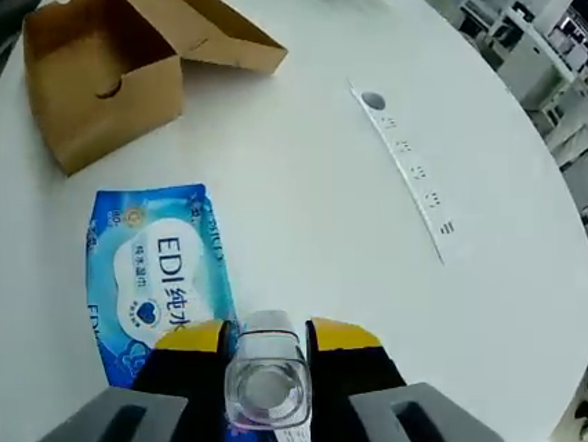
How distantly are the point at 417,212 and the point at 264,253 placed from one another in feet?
0.639

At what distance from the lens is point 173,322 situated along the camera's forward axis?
0.621 feet

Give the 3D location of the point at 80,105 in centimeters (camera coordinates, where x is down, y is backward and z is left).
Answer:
(-9.7, -18.7, 18.3)

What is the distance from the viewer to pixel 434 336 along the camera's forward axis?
27.9cm

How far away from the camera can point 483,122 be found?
472 mm

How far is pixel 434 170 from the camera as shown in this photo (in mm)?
371

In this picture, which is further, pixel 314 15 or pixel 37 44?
pixel 314 15

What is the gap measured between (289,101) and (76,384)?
400 mm

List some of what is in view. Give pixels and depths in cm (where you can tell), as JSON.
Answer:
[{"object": "small clear bottle", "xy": [268, 383]}, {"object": "blue wipes pack", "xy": [155, 282], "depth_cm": 19.6}]

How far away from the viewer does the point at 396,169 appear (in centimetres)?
35.3

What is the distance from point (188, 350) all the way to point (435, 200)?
0.351m

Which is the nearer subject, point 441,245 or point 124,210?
point 124,210

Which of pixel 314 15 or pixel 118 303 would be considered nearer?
pixel 118 303

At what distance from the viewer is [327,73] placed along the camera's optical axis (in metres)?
0.397

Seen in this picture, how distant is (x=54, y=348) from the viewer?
0.592ft

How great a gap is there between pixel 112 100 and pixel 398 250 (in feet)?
1.075

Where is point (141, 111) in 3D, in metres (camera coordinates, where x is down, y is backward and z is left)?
(-0.109, -0.249, 0.153)

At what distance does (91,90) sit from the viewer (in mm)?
284
